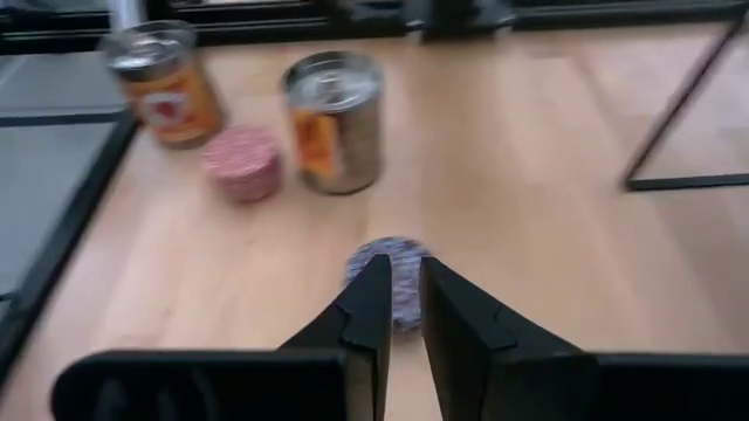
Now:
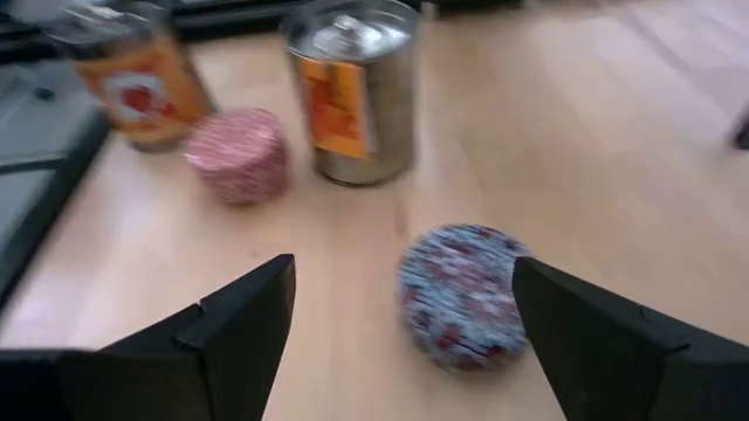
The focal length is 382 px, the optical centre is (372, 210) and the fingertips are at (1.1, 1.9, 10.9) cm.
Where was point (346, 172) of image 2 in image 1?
[324, 184]
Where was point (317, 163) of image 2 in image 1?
[303, 172]
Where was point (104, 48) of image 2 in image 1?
[144, 75]
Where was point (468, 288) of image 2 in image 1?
[391, 283]
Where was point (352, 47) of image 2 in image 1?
[331, 98]
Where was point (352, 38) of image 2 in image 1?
[332, 90]
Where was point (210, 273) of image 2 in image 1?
[217, 255]
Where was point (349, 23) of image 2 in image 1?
[330, 79]
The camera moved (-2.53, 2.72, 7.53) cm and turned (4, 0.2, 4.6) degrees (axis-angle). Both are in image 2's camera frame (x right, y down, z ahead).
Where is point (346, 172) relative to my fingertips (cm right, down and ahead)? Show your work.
In image 1: (324, 184)
Lens distortion: small
Without the rotation = (324, 184) rotated by (-4, -0.2, -4.6) degrees = (322, 215)
Shift in y = 215 - 172 = 43 px
Pixels from centre = 215 - 210 = 5 px
Depth = (focal length · move down - pixels from centre · move ahead) / shift = (382 · 2.72 - 5 · 7.53) / 43 = (1039.04 - 37.65) / 43 = 1001.39 / 43 = 23.3 cm
Right of the camera = (x - centre x) · depth / focal length = (346 - 372) · 23.3 / 382 = -1.6 cm
Down from the camera = (y - centre y) · depth / focal length = (172 - 210) · 23.3 / 382 = -2.3 cm
Offset = (right, down, depth) - fingertips = (-1.6, -2.3, 23.3) - (1.1, 1.9, 10.9) = (-2.7, -4.2, 12.4) cm
Would closing now pinch that exact spot? no
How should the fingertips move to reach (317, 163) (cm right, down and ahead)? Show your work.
In image 1: (303, 172)
Lens distortion: small
Without the rotation = (303, 172) rotated by (-4, -0.2, -4.6) degrees = (300, 204)
Shift in y = 204 - 163 = 41 px
Pixels from centre = 204 - 210 = -6 px
Depth = (focal length · move down - pixels from centre · move ahead) / shift = (382 · 2.72 - (-6) · 7.53) / 41 = (1039.04 - (-45.18)) / 41 = 1084.22 / 41 = 26.4 cm
Right of the camera = (x - centre x) · depth / focal length = (317 - 372) · 26.4 / 382 = -3.8 cm
Down from the camera = (y - centre y) · depth / focal length = (163 - 210) · 26.4 / 382 = -3.2 cm
Offset = (right, down, depth) - fingertips = (-3.8, -3.2, 26.4) - (1.1, 1.9, 10.9) = (-4.9, -5.1, 15.5) cm
Would closing now pinch that exact spot? no
